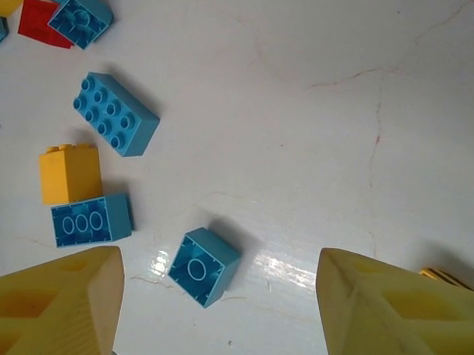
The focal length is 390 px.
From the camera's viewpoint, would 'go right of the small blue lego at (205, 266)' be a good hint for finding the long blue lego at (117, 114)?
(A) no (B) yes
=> A
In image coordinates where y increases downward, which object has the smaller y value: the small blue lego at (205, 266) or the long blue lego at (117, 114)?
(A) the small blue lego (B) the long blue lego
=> B
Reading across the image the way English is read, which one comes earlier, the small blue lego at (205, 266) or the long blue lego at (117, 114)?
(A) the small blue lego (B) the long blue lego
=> B
